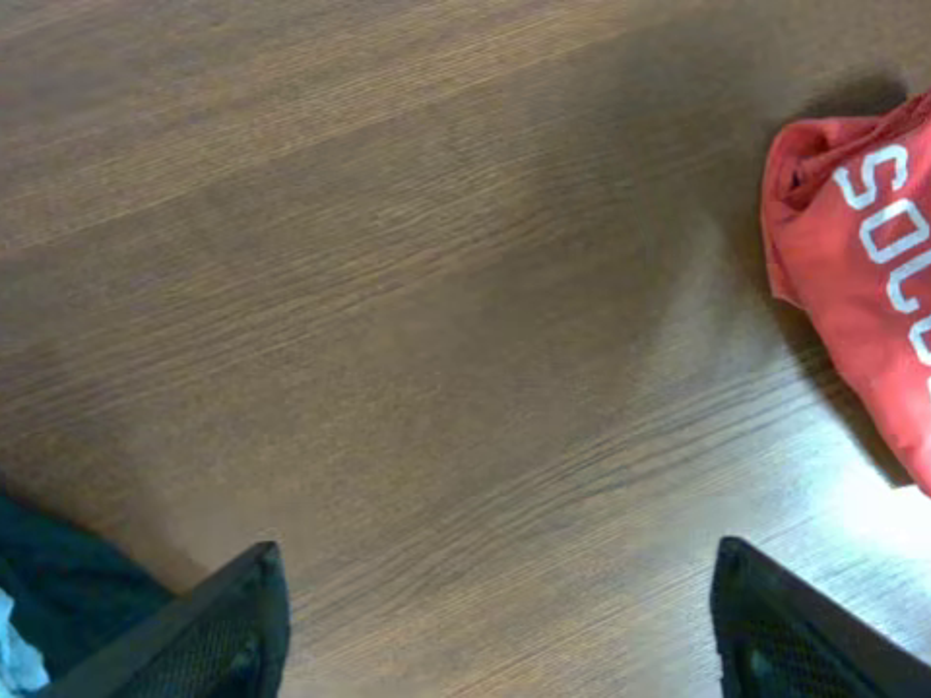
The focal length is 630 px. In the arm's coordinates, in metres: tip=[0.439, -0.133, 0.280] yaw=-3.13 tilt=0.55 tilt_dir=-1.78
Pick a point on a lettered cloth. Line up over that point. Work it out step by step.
Lettered cloth: pixel (926, 254)
Spot straight below the gripper: (439, 444)
Offset right in the picture ≈ 0.290 m
Offset up in the picture ≈ 0.116 m
Picture right, in the arm's axes = (cos(yaw), sin(yaw)) = (cos(-3.13), sin(-3.13)) = (-1.000, -0.012)
Picture up, in the arm's axes = (-sin(yaw), cos(yaw)) = (0.012, -1.000)
Move = offset right · picture right + offset up · picture up = 0.290 · (-1.000, -0.012) + 0.116 · (0.012, -1.000) = (-0.289, -0.119) m
Target = tip + move = (0.439, -0.133) + (-0.289, -0.119) = (0.150, -0.252) m
Distance to move = √((-0.289)² + (-0.119)²) = 0.313 m
Lined up already (within 0.02 m)? 0.313 ≥ 0.02, so no
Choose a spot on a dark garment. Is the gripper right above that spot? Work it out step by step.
Dark garment: pixel (82, 592)
Spot straight below the gripper: (439, 444)
Offset right in the picture ≈ -0.184 m
Offset up in the picture ≈ -0.075 m
Picture right, in the arm's axes = (cos(yaw), sin(yaw)) = (cos(-3.13), sin(-3.13)) = (-1.000, -0.012)
Picture up, in the arm's axes = (-sin(yaw), cos(yaw)) = (0.012, -1.000)
Move = offset right · picture right + offset up · picture up = -0.184 · (-1.000, -0.012) + (-0.075) · (0.012, -1.000) = (0.183, 0.077) m
Target = tip + move = (0.439, -0.133) + (0.183, 0.077) = (0.622, -0.056) m
Distance to move = √(0.183² + 0.077²) = 0.199 m
Lined up (within 0.02 m)? 0.199 ≥ 0.02, so no
